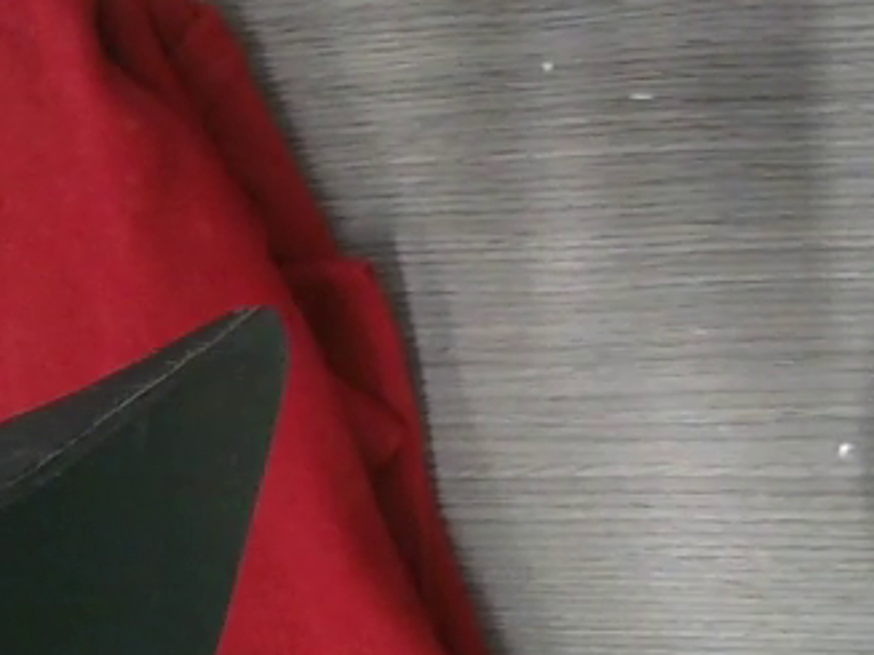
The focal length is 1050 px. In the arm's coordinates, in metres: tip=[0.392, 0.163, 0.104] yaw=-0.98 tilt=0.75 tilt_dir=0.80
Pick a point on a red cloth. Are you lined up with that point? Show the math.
Red cloth: pixel (30, 164)
Where the gripper would land, going straight down: (658, 245)
Offset right in the picture ≈ -0.123 m
Offset up in the picture ≈ 0.018 m
Picture right, in the arm's axes = (cos(yaw), sin(yaw)) = (cos(-0.98), sin(-0.98)) = (0.557, -0.830)
Picture up, in the arm's axes = (-sin(yaw), cos(yaw)) = (0.830, 0.557)
Move = offset right × picture right + offset up × picture up = -0.123 × (0.557, -0.830) + 0.018 × (0.830, 0.557) = (-0.054, 0.112) m
Goal = tip + move = (0.392, 0.163) + (-0.054, 0.112) = (0.338, 0.275) m
Distance to move = √((-0.054)² + 0.112²) = 0.124 m
Lined up (within 0.02 m)? 0.124 ≥ 0.02, so no
